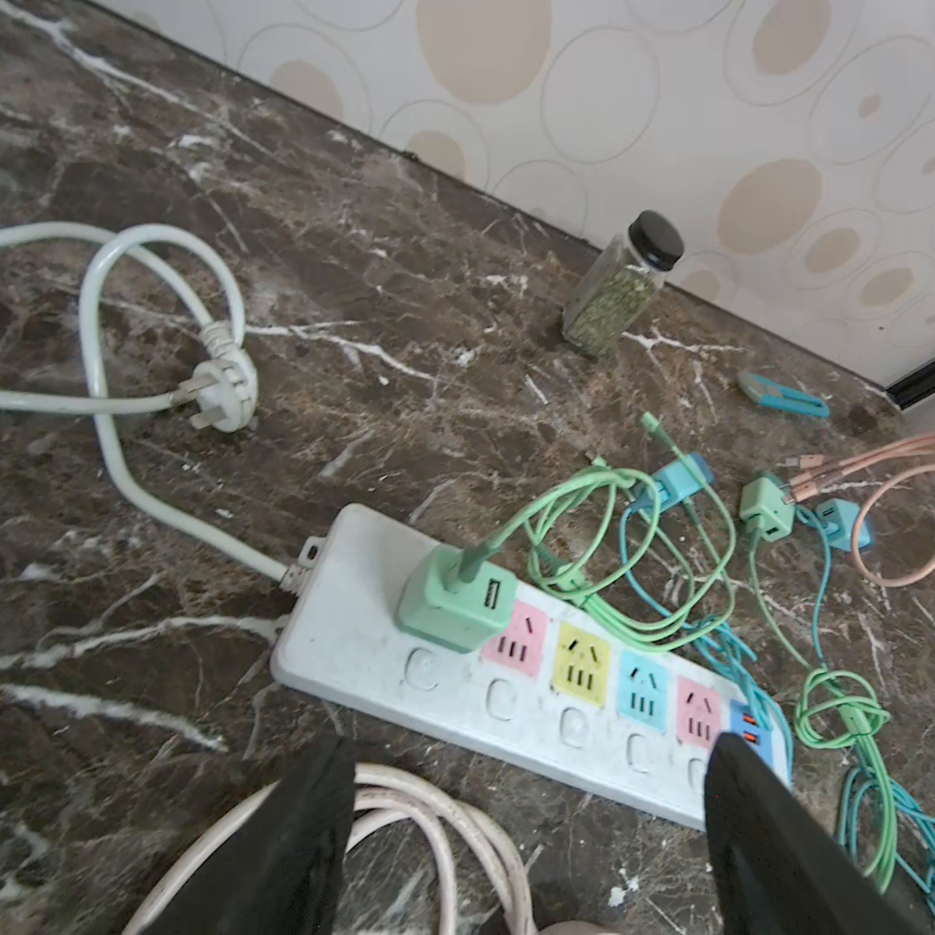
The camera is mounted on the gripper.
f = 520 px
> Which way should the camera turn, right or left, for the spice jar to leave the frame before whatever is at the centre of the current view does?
left
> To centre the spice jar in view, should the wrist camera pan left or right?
right
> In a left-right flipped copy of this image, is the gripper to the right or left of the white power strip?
right
